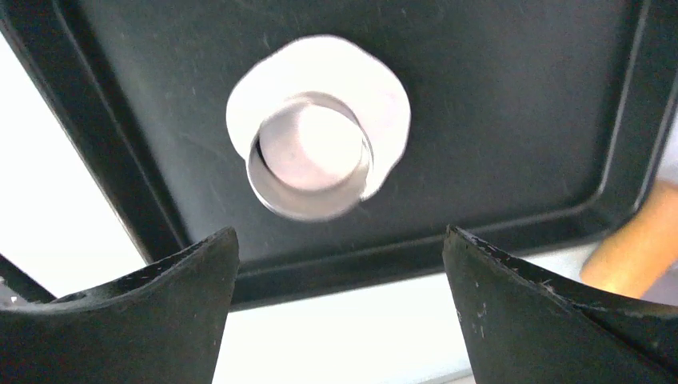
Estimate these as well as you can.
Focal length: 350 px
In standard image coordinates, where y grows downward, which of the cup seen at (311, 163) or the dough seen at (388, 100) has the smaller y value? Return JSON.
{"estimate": "the dough"}
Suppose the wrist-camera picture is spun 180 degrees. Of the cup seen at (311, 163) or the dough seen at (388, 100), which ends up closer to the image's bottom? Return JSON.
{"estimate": "the dough"}
